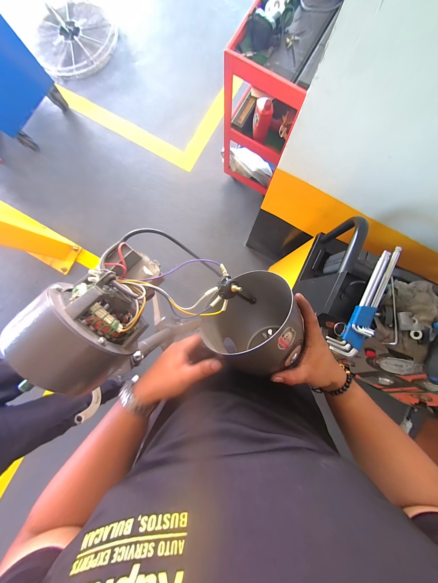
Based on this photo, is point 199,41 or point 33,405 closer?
point 33,405

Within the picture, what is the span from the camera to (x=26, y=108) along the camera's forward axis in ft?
4.213

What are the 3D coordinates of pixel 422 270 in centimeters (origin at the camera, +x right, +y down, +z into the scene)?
(54.6, -5.7, 53.5)

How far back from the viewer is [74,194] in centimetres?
142.1

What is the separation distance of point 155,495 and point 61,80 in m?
2.293

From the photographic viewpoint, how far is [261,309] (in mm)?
392

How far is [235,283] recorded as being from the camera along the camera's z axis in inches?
12.36

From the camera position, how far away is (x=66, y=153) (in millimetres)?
1408

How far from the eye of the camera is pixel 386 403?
1329 mm

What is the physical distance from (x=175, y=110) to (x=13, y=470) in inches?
113.11

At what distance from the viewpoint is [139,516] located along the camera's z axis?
0.173m

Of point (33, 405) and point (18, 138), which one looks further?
point (18, 138)

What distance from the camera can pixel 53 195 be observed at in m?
1.391

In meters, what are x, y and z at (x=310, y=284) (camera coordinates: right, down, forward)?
(0.238, -0.018, 0.520)

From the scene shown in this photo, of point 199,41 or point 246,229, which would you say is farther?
point 199,41

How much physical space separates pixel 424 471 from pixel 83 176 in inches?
78.52

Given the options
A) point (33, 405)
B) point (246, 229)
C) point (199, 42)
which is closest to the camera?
point (33, 405)

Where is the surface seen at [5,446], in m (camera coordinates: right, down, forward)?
(-0.742, 0.539, 0.689)

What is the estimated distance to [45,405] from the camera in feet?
2.645

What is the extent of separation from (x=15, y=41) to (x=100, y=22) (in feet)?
2.061

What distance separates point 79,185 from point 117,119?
540 millimetres

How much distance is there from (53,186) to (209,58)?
1469 millimetres

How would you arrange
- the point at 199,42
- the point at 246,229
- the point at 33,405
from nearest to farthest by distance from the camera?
the point at 33,405 → the point at 246,229 → the point at 199,42
